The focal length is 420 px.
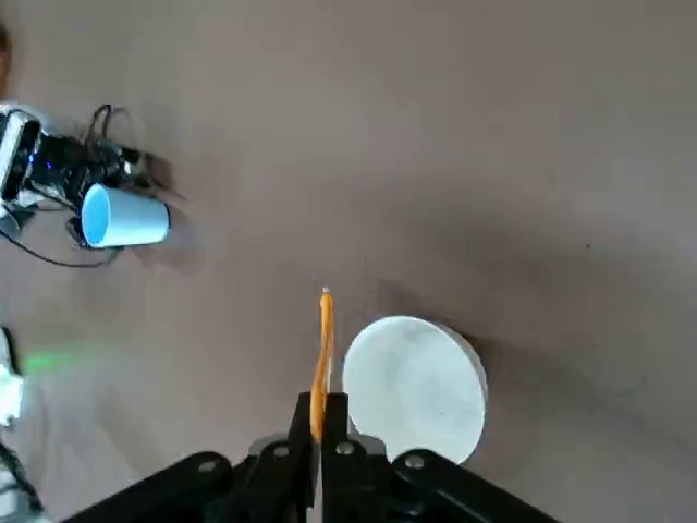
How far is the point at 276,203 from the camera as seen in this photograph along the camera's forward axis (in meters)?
0.45

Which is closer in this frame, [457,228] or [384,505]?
[384,505]

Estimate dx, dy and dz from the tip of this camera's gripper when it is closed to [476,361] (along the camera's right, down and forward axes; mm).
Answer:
(101, 17, 151)

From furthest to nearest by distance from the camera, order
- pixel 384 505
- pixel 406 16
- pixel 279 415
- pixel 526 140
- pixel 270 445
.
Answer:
pixel 279 415
pixel 406 16
pixel 526 140
pixel 270 445
pixel 384 505

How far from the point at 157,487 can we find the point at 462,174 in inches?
11.80

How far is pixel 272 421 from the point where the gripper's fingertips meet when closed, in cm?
34.0

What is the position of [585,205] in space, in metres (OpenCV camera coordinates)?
(0.160, -0.039, 0.286)

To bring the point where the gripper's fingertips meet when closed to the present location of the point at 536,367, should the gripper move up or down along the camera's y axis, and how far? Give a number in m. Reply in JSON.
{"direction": "down", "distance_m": 0.022}

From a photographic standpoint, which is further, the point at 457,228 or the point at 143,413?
the point at 143,413

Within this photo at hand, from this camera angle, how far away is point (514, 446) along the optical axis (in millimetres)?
318

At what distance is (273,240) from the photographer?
1.493ft

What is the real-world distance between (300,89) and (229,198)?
0.15 m

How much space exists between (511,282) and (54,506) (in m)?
0.98

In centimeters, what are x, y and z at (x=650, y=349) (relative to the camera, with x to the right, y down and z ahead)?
(19.2, 5.5, 26.7)

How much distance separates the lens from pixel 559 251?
296mm

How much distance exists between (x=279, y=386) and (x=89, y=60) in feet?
2.04

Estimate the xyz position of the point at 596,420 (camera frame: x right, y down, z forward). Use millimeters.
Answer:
(169, 107, 286)

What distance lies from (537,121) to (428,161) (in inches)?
3.42

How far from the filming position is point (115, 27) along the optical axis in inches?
24.83

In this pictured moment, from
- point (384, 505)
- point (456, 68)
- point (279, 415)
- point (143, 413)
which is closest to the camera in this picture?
point (384, 505)

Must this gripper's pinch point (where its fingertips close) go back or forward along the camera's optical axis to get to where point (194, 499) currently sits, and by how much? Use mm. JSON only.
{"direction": "back", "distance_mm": 61}

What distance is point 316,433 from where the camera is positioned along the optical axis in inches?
4.78

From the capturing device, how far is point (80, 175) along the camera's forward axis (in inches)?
22.16

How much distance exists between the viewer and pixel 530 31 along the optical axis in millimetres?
301

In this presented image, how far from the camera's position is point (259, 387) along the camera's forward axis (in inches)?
18.68

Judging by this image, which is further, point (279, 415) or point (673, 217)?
point (279, 415)

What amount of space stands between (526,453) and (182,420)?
1.445 feet
